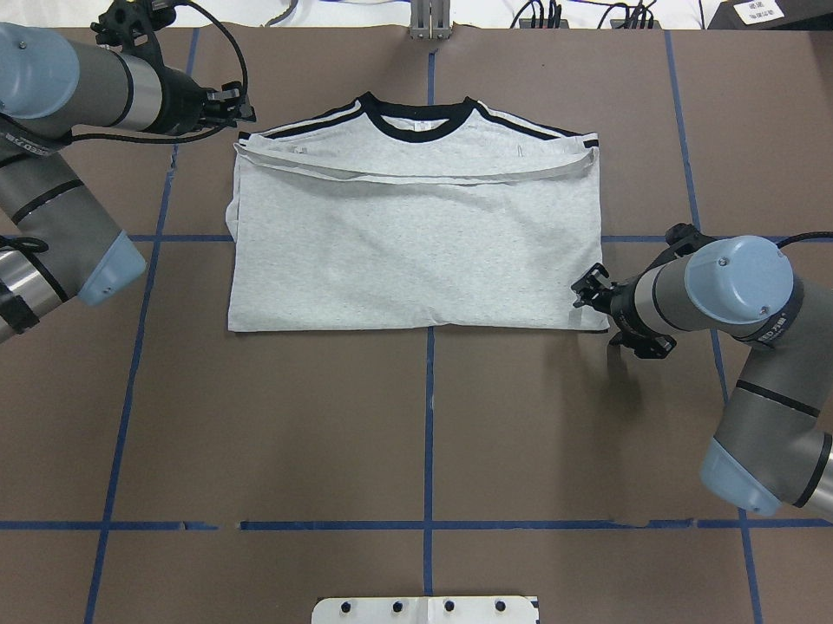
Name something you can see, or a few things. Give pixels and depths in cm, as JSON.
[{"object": "aluminium frame post", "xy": [430, 19], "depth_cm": 99.2}]
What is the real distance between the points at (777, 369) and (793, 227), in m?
0.45
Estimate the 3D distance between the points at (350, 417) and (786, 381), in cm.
50.9
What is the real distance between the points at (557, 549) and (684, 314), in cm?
35.1
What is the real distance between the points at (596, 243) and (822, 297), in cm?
35.2
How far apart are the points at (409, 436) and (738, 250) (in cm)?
46.1
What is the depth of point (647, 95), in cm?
99.3
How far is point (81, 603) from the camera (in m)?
0.72
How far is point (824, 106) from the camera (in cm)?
98.7
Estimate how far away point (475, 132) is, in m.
0.96
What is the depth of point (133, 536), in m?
0.75
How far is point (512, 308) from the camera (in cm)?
84.3
